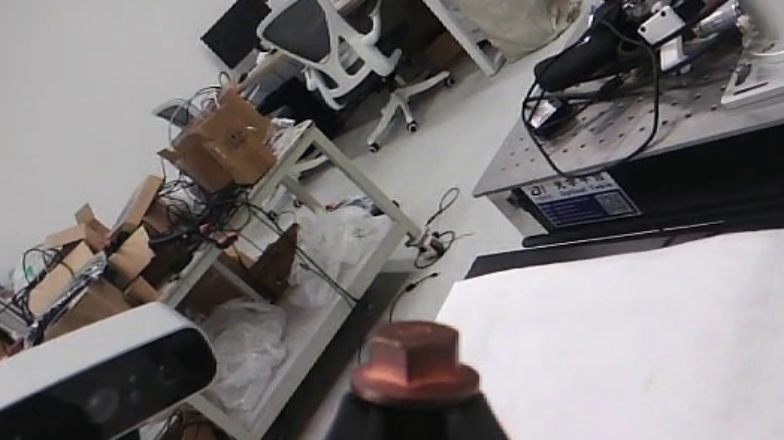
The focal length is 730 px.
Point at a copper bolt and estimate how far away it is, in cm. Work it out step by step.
Location: (414, 369)
Endpoints: (415, 322), (415, 404)
Span in the image = 404 - 322 = 82 px
Real span ≈ 1.3 cm
Distance from the camera = focal length * real span / span in the image = 730 * 1.3 / 82 = 11.6 cm
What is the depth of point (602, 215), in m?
0.764
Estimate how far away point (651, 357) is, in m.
0.554
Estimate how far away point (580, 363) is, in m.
0.607
